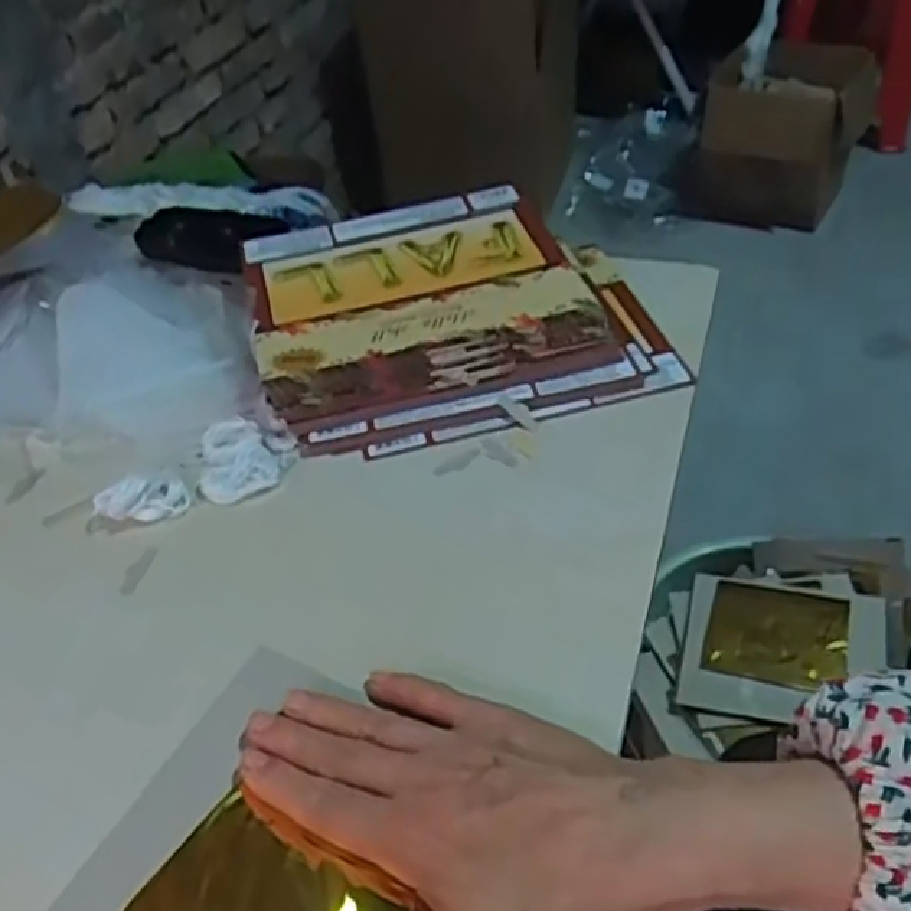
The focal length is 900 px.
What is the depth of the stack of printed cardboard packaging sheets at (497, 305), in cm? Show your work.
Opposite edges: (256, 367), (625, 281)
Real span ~ 23.1 cm
Span in the image = sqrt((625 - 256)**2 + (367 - 281)**2) = 379 px
Distance from the camera = focal length * real span / span in the image = 900 * 23.1 / 379 = 54.9 cm
